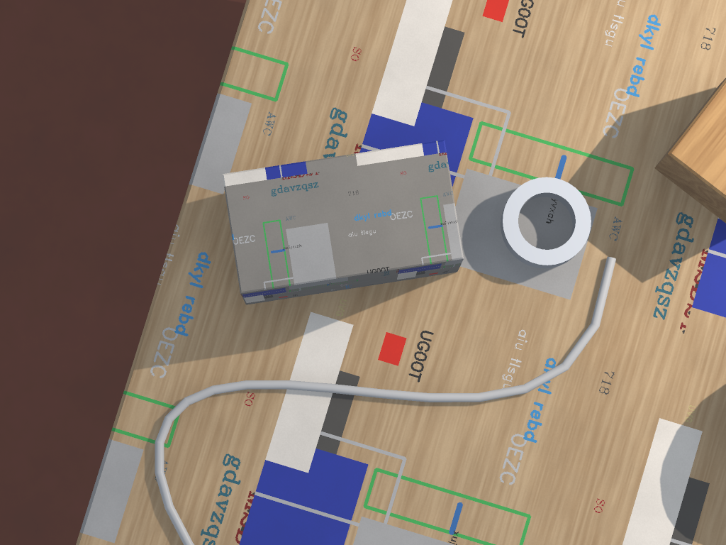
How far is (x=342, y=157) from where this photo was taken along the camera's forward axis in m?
1.307

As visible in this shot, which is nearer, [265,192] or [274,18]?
[265,192]

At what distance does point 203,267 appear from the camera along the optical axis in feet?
4.524

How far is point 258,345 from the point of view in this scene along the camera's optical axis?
137.5 centimetres

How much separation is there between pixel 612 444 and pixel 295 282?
210 mm

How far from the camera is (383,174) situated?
4.286 feet

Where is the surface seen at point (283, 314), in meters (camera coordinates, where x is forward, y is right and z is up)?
(1.377, -0.044, -0.023)

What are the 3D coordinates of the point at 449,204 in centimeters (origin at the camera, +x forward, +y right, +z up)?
(130.5, 4.6, 3.6)

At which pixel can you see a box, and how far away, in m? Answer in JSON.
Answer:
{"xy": [343, 222], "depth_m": 1.304}

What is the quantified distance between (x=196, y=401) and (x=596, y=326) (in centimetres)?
22.8

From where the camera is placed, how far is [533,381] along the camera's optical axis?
4.494 feet

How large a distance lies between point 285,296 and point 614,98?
0.218m

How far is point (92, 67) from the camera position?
232.6 cm

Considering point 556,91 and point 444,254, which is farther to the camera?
point 556,91

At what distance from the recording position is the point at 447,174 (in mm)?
1307

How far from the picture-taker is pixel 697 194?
4.478 ft

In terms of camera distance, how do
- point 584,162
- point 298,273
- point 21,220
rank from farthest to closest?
point 21,220 > point 584,162 > point 298,273

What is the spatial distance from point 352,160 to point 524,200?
0.372 ft
